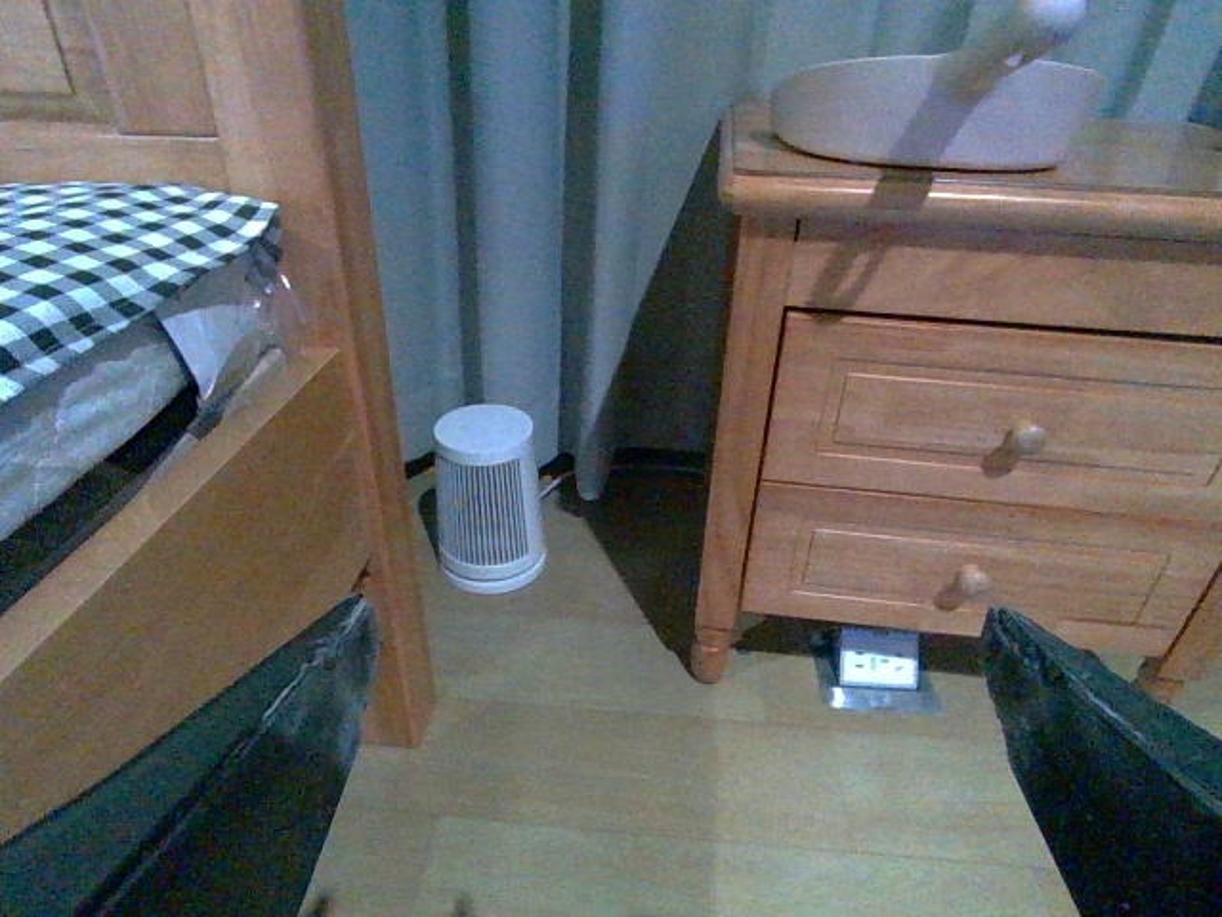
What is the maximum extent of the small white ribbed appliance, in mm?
Approximately 212mm.
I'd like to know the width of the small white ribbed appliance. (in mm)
Approximately 116mm.
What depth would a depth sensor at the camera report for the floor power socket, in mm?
Approximately 730mm.
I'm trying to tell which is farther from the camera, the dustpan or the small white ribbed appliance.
The small white ribbed appliance.
